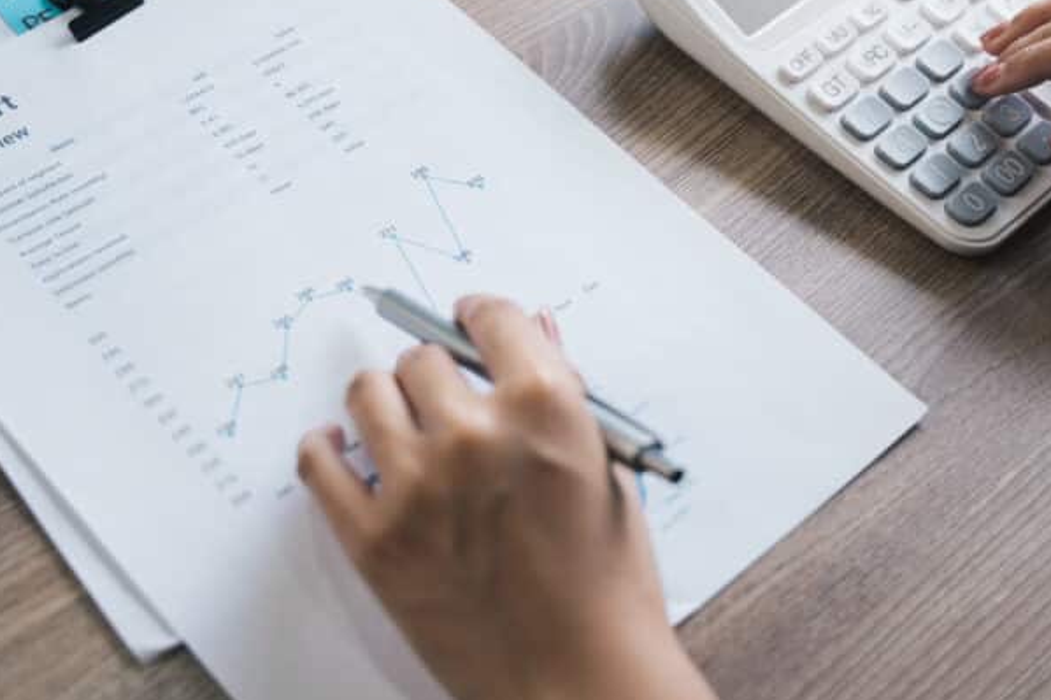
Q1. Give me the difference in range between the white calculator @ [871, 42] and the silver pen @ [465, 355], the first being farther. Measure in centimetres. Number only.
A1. 9.9

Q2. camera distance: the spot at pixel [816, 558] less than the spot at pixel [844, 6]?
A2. yes

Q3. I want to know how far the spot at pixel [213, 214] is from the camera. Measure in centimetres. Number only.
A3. 66.3

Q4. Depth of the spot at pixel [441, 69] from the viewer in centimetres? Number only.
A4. 71.6

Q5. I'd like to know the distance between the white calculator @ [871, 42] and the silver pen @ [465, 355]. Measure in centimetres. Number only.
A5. 20.6

